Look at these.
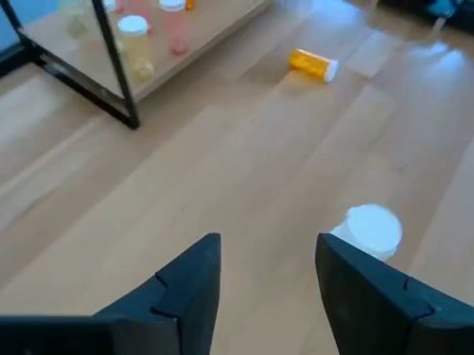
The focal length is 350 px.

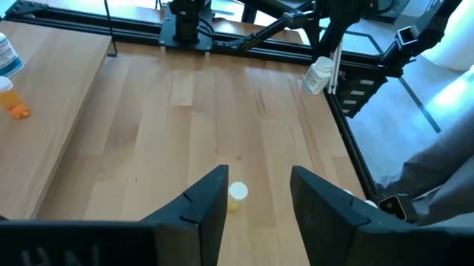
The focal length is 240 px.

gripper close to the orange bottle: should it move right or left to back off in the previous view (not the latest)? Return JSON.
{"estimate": "left"}

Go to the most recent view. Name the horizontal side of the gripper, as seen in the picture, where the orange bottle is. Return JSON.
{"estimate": "left"}

